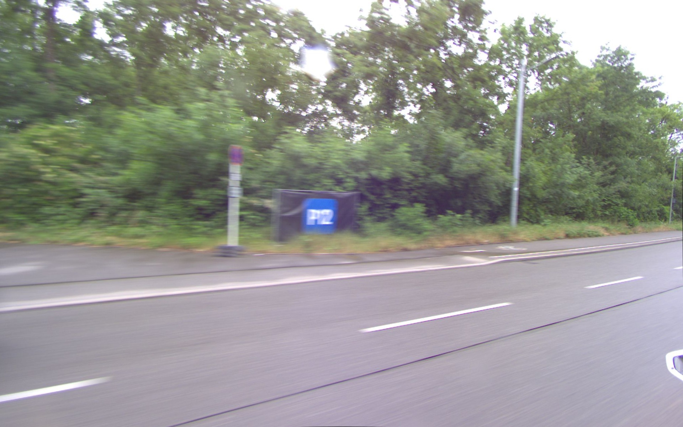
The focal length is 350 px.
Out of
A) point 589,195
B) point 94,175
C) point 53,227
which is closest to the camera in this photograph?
point 53,227

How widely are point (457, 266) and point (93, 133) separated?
1464cm

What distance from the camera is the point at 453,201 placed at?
58.3 ft

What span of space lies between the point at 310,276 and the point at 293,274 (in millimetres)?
368

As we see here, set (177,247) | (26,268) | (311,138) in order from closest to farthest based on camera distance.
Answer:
(26,268) → (177,247) → (311,138)

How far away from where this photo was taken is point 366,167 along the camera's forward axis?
14297 millimetres

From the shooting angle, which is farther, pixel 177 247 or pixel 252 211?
pixel 252 211

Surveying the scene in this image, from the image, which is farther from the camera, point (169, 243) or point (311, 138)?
point (311, 138)

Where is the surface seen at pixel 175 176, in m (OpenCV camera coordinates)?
(-5.98, -1.35, 12.43)

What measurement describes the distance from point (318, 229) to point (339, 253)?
126 cm

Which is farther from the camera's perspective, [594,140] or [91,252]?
[594,140]

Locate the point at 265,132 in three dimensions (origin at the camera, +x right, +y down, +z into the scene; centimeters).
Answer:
(-350, -357, 1569)

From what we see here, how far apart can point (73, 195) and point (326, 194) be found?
938 cm

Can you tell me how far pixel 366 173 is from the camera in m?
15.4

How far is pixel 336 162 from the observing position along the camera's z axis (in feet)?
44.4

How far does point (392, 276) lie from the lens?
8.18 m

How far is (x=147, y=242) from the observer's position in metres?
11.4

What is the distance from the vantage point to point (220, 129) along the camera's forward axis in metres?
12.0

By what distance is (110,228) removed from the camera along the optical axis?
12.1 meters

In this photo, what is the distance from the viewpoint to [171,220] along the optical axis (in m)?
12.0

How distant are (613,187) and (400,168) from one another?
2560cm

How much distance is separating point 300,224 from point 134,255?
510 cm

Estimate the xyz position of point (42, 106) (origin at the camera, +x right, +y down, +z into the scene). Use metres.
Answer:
(-13.20, -4.59, 15.34)
